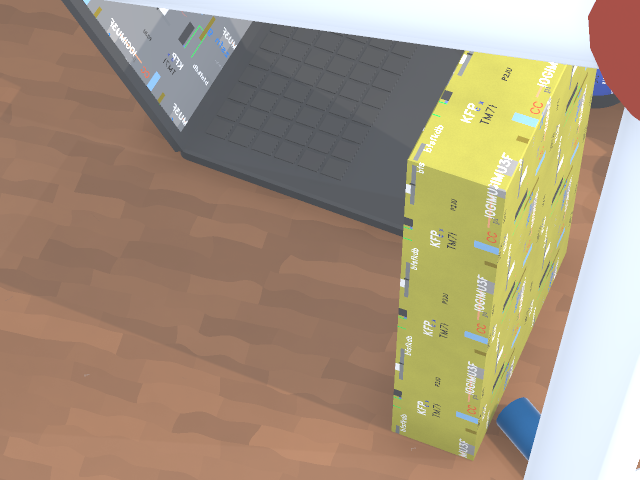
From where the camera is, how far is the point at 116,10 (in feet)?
4.823

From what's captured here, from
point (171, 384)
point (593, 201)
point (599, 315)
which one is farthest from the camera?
point (593, 201)

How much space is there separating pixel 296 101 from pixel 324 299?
0.178 meters

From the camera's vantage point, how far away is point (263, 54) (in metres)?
1.572

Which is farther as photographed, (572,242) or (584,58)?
(572,242)

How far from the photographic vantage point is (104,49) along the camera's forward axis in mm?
1462

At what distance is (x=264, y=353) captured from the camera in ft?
4.654

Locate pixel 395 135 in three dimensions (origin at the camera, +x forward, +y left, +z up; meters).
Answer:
(1.524, -0.057, 0.078)

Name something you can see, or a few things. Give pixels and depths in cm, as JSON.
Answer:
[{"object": "box", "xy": [483, 238], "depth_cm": 117.6}]

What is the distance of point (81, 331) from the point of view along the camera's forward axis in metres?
1.429

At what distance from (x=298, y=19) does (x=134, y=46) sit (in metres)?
0.664

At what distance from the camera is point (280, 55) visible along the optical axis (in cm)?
157.3

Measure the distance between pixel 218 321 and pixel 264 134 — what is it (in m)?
0.166

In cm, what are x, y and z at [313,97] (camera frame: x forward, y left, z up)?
(154.5, 0.5, 10.8)

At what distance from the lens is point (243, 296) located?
144.8 centimetres

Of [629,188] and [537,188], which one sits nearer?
[629,188]

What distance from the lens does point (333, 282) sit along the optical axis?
1.456m

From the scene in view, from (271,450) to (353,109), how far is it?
11.79 inches
